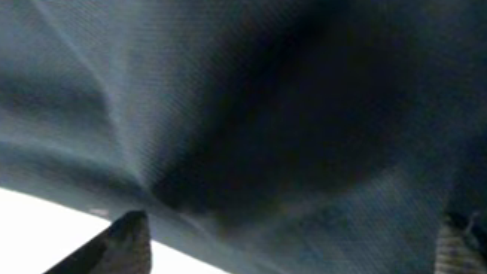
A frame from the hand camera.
### Range to the black fabric @ (297, 29)? Roughly is fine.
Approximately 8 cm

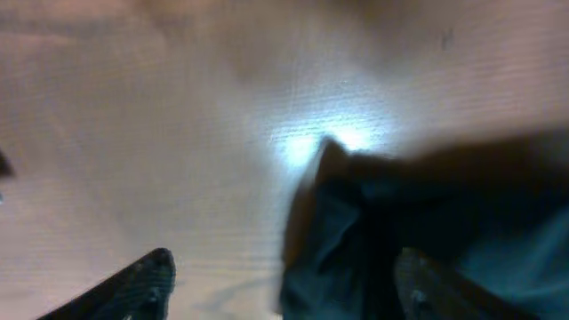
### Range to the black fabric @ (492, 232)? Roughly is fine.
Approximately 17 cm

